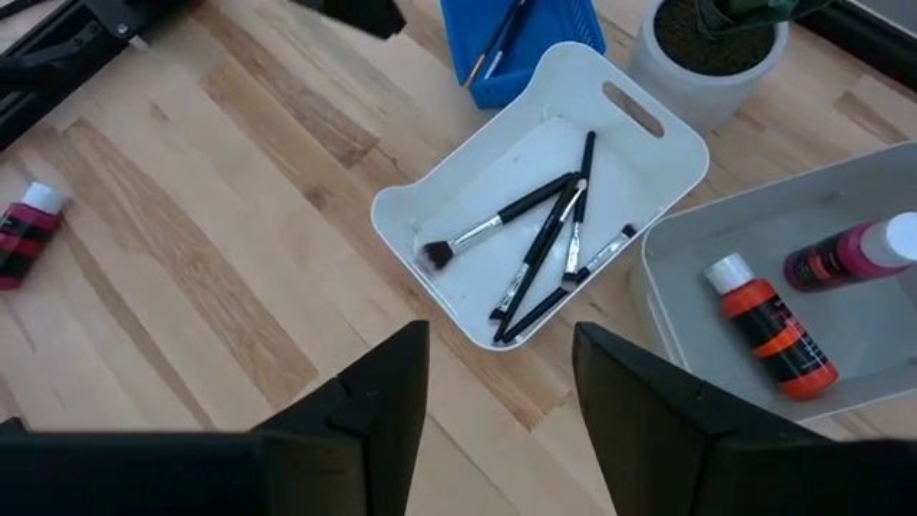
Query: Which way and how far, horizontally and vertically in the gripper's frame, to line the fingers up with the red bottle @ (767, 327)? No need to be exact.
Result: The sideways and vertical offset from the gripper's axis to the red bottle @ (767, 327) is 0.19 meters to the right and 0.09 meters down.
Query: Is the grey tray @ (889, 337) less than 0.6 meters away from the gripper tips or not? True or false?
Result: true
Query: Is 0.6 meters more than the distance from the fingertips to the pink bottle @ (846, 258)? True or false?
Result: true
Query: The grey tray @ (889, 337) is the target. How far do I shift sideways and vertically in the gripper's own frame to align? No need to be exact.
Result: To center the grey tray @ (889, 337) on the tool axis, the gripper moves 0.29 meters to the right and 0.11 meters down.
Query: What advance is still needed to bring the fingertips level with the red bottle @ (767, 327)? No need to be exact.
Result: The red bottle @ (767, 327): 0.18 meters.
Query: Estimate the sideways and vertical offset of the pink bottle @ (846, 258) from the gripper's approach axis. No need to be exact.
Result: You'd move 0.22 meters to the right and 0.04 meters down.
